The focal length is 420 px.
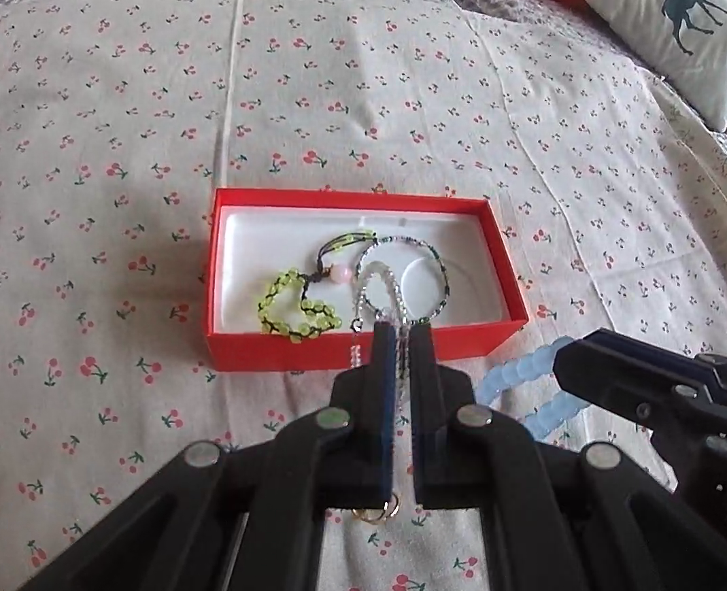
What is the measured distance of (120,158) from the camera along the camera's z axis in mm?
267

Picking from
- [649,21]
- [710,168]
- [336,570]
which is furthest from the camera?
[649,21]

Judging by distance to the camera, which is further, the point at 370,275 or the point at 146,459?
the point at 370,275

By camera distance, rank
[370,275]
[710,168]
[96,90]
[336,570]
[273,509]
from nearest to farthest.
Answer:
[273,509] → [336,570] → [370,275] → [96,90] → [710,168]

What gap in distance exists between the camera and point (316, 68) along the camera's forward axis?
13.78 inches

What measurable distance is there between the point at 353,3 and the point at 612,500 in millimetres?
482

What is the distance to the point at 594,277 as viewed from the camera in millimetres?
326

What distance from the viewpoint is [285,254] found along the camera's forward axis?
0.238 metres

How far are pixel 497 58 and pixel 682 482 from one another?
49.4 centimetres

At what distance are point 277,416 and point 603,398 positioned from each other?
6.86 inches

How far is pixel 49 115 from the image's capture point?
269 mm

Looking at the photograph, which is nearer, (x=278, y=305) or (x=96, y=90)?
(x=278, y=305)

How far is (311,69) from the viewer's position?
349 millimetres

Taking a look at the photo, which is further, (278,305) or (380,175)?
(380,175)

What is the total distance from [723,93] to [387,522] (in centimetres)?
86.7

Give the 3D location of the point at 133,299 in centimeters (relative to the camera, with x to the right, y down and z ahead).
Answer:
(-14.2, 0.7, 23.2)

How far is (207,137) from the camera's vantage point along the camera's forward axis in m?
0.298

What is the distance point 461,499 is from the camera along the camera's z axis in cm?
7.2

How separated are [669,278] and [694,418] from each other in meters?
0.358

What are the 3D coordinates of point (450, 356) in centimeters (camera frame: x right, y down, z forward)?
(5.5, 3.9, 26.2)

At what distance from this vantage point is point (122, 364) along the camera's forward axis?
211 millimetres

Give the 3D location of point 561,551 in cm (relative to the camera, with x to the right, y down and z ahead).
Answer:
(2.7, 3.9, 4.8)

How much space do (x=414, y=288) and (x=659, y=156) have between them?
455 mm
